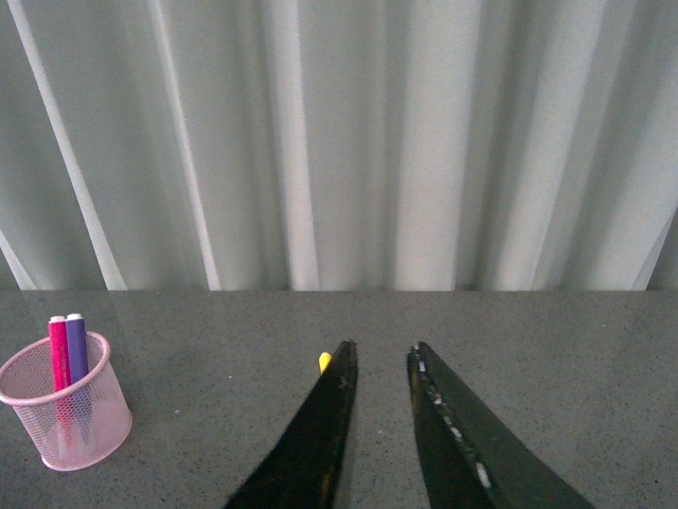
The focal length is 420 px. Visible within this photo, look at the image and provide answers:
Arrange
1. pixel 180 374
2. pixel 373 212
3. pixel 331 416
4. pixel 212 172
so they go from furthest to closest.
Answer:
pixel 373 212
pixel 212 172
pixel 180 374
pixel 331 416

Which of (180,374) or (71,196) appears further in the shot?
(71,196)

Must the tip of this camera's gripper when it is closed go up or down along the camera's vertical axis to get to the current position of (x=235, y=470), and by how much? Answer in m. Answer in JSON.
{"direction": "down", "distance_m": 0.172}

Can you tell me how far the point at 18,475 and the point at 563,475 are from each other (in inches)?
19.70

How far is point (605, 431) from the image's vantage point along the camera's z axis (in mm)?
417

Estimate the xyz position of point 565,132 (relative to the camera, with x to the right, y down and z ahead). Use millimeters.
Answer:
(272, -154, 504)

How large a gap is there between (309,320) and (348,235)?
13.6cm

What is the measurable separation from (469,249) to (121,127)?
531 mm

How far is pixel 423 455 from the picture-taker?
0.086m

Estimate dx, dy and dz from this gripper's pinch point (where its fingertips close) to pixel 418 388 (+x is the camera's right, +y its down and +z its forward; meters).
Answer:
(0.008, 0.003, -0.016)

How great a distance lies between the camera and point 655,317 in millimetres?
577

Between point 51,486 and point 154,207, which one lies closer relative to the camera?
point 51,486

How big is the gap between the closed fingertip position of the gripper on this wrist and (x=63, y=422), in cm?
37.3

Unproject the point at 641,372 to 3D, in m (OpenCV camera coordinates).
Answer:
(0.350, 0.131, 0.485)

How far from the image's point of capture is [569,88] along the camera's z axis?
48.1cm

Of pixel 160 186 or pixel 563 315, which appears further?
pixel 160 186

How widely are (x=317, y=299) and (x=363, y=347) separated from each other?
129mm

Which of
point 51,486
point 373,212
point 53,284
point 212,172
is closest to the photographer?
point 51,486

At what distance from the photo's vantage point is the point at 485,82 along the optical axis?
1.710 ft

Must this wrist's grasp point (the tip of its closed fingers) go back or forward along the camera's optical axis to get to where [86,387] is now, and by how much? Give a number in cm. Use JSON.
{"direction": "forward", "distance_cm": 25.6}

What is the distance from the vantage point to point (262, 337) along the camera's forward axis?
558 mm

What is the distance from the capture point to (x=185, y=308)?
621mm

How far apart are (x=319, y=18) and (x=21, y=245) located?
0.542 m

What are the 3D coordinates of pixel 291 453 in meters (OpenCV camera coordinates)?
(-0.007, 0.030, 0.064)

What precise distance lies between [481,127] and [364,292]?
11.24 inches

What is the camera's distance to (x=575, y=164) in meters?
0.556

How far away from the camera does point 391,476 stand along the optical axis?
0.381 m
